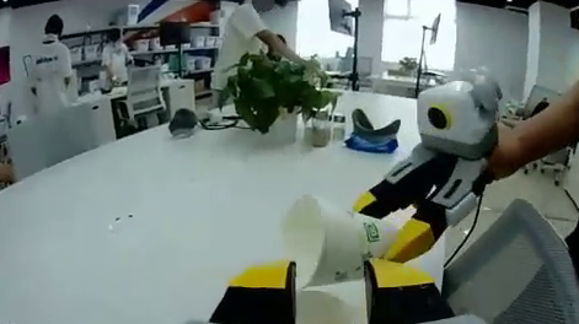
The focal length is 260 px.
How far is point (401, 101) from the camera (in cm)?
178.1
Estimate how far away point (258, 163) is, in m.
0.742
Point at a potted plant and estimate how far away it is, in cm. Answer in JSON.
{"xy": [271, 91], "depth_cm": 76.6}
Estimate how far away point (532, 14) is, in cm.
358.4
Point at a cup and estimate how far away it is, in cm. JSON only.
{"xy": [328, 241], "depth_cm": 16.2}
